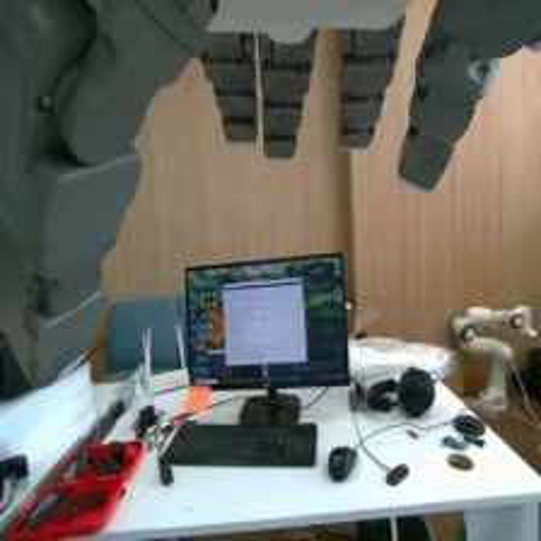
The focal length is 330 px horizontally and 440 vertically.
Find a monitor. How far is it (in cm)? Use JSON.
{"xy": [281, 324], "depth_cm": 110.0}
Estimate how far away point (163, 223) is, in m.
2.873
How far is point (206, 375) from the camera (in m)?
1.133
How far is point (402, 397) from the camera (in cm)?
103.6
